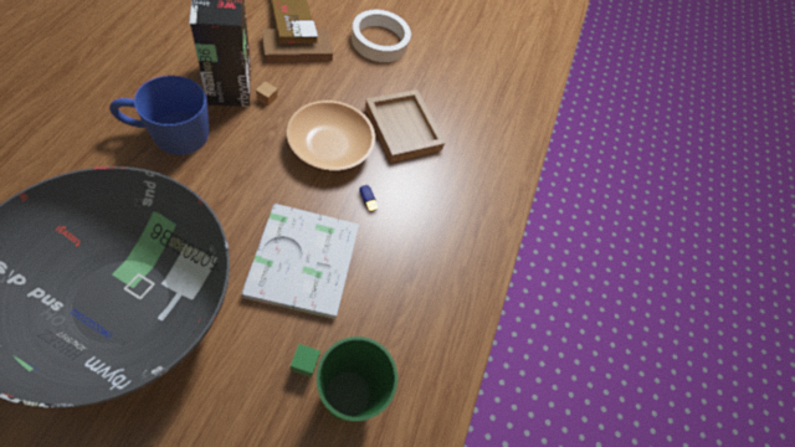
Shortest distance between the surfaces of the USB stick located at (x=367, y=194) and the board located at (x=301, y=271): 2.8 centimetres
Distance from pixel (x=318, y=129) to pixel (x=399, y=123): 11.8 centimetres
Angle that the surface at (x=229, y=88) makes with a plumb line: 0°
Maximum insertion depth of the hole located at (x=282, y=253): 0.4 centimetres
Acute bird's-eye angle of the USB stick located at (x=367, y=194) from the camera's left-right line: 67°
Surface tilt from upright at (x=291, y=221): 90°
